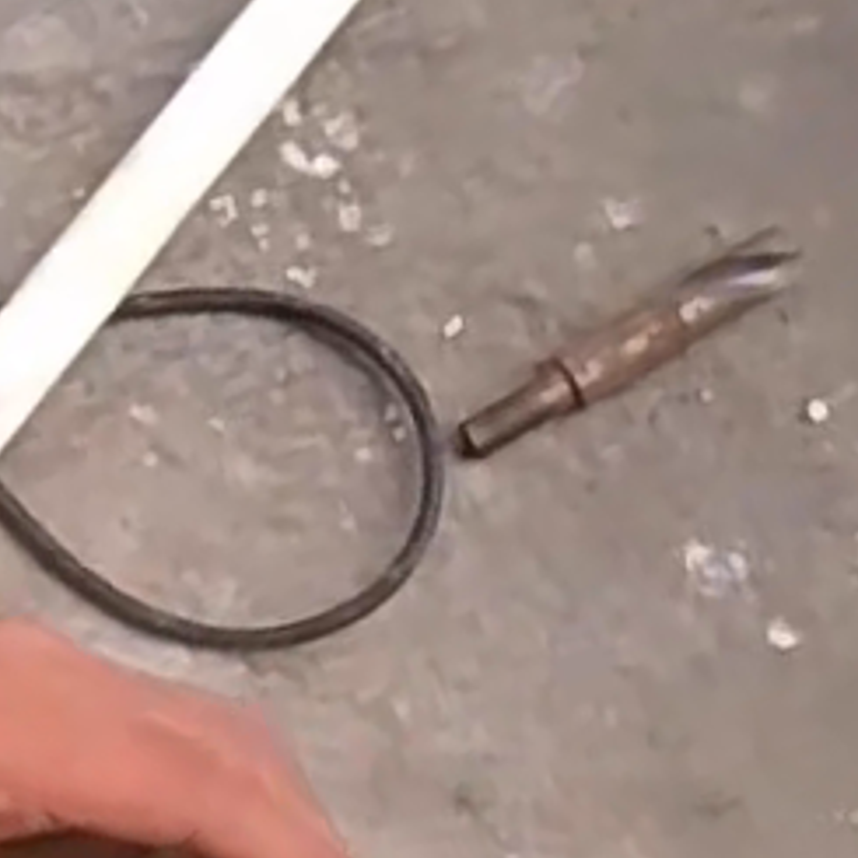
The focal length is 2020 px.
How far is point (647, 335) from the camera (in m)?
0.61
